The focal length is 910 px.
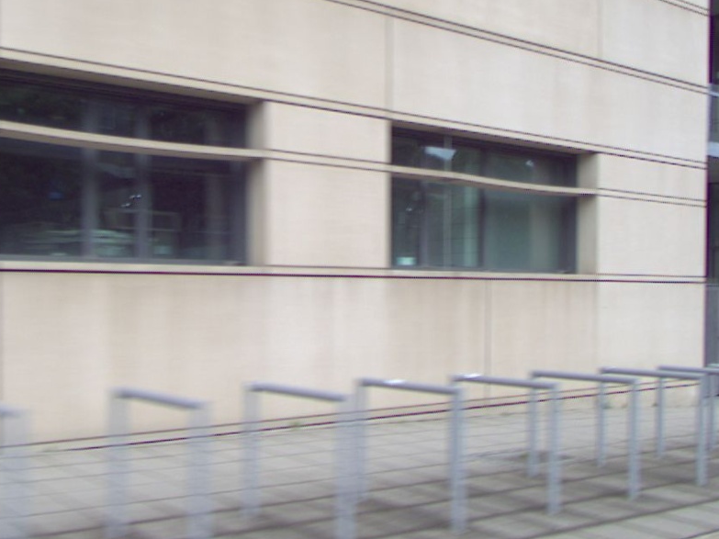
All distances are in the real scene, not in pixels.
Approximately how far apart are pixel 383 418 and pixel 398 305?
4.28 ft

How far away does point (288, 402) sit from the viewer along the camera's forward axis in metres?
9.89

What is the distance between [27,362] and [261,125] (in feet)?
11.7

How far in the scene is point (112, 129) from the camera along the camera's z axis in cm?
901

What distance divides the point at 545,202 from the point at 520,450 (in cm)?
609

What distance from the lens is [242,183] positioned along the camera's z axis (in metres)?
10.1

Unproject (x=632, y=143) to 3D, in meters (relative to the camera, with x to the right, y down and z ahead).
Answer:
(3.98, -1.77, 14.32)

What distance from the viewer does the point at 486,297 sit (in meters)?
12.1

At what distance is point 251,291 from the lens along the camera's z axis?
9569 millimetres

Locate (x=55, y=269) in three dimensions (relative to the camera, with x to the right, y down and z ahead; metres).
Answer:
(-2.88, -0.01, 8.36)

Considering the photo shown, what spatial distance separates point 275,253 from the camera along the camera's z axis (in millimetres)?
9814

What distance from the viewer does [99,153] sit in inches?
360

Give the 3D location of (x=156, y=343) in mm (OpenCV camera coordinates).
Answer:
(-2004, 702, 8769)

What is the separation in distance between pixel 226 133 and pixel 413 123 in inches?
103

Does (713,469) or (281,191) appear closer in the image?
(713,469)

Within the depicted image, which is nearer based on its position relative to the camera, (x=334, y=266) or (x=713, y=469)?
(x=713, y=469)

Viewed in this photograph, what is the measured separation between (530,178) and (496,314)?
6.16 ft

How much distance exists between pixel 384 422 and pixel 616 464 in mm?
2889

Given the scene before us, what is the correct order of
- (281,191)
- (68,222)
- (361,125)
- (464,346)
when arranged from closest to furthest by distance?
(68,222), (281,191), (361,125), (464,346)

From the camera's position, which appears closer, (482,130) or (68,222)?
(68,222)

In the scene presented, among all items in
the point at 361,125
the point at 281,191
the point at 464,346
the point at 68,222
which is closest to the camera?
the point at 68,222

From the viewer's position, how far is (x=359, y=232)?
1061cm

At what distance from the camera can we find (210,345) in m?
9.22
